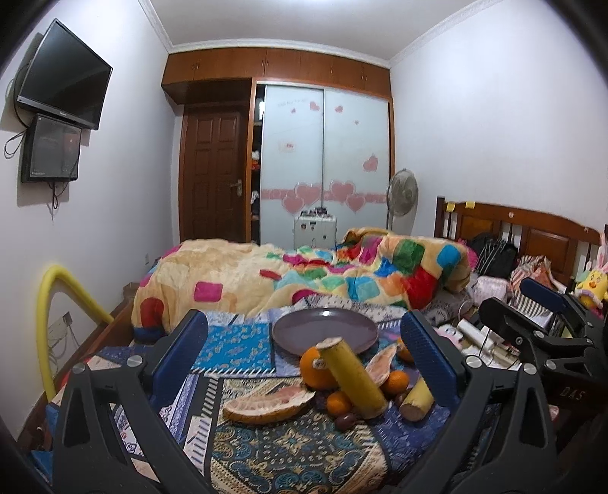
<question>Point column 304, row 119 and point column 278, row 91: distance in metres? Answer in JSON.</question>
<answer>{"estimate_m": 0.43}</answer>
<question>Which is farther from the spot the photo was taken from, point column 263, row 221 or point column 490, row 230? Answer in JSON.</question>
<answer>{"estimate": "point column 263, row 221"}</answer>
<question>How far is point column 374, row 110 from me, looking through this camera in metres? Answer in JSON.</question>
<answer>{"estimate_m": 2.20}</answer>
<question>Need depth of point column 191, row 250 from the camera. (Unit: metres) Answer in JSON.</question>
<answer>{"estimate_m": 0.85}</answer>
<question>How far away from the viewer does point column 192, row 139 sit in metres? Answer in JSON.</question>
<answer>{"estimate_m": 2.45}</answer>
